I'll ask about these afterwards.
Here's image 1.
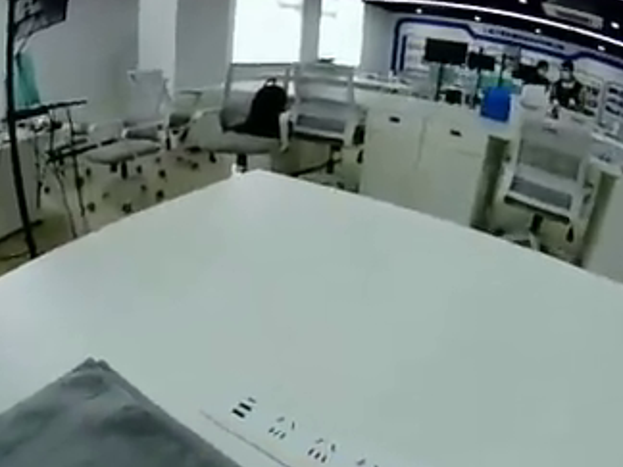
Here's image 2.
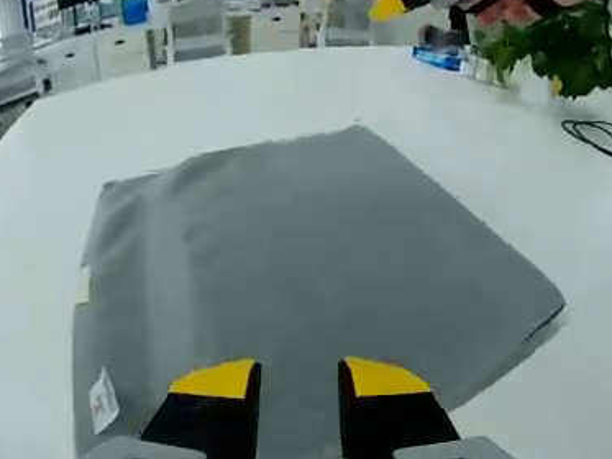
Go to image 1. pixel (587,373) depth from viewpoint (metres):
0.40
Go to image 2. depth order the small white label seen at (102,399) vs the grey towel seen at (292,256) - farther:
grey towel
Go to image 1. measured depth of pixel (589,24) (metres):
4.65
